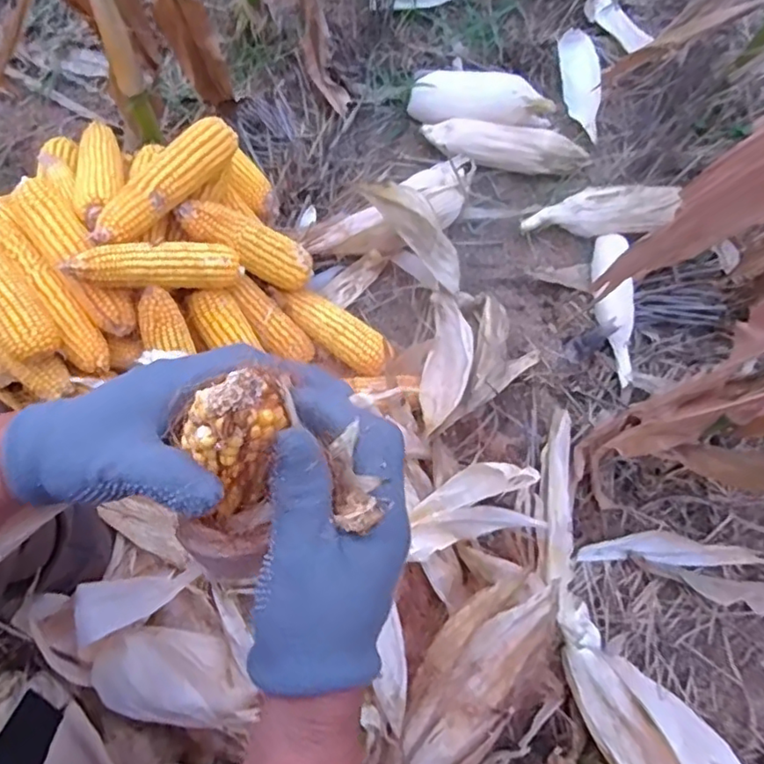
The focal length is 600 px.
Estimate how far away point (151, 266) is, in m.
0.67
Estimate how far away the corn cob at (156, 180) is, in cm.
71.7
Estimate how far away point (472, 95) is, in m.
0.94
